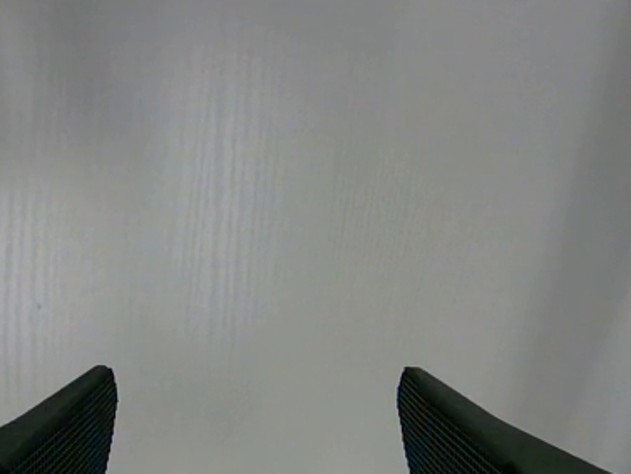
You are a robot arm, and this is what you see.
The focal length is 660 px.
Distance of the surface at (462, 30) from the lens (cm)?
31.5 centimetres.
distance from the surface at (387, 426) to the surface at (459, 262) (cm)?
10.5 centimetres.
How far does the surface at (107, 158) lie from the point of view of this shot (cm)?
25.1 centimetres.
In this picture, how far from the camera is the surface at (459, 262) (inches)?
14.4 inches.
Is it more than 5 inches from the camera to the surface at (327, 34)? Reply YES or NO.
YES.
